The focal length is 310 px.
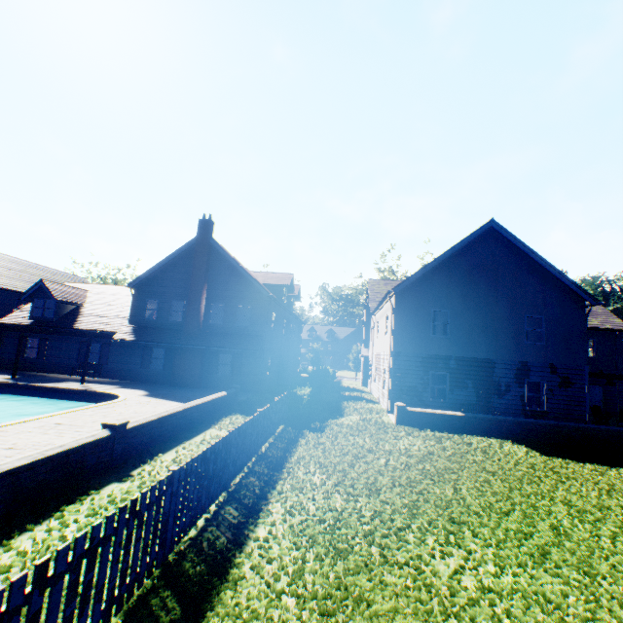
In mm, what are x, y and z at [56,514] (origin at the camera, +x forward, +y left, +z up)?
(5387, 4402, -3510)

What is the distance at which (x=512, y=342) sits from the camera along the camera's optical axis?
17109 millimetres

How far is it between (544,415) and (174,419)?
18051 mm

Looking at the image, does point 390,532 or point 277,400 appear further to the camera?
point 277,400

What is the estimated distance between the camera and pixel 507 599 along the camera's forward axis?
13.8 ft

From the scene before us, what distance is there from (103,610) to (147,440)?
247 inches

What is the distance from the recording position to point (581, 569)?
16.3 ft

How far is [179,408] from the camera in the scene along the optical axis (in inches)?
426

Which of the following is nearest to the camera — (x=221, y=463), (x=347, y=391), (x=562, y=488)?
(x=221, y=463)

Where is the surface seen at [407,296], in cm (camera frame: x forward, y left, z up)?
(1797, -553, 87)

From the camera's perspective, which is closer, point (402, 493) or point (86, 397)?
point (402, 493)

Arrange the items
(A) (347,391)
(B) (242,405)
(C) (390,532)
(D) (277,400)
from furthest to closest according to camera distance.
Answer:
(A) (347,391) > (B) (242,405) > (D) (277,400) > (C) (390,532)

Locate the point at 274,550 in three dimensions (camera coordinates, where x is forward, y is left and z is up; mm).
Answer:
(4828, 581, -3704)

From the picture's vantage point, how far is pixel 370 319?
32469mm

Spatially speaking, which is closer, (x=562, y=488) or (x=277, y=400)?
(x=562, y=488)

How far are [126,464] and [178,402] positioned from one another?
27.9 feet

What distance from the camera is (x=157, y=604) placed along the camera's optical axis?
3.65 metres

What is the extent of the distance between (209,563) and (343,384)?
26.6 metres

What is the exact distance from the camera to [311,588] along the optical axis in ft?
13.8

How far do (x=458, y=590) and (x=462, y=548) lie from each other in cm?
118

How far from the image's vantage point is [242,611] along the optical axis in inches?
145

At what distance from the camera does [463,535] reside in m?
5.66

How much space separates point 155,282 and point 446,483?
2245cm
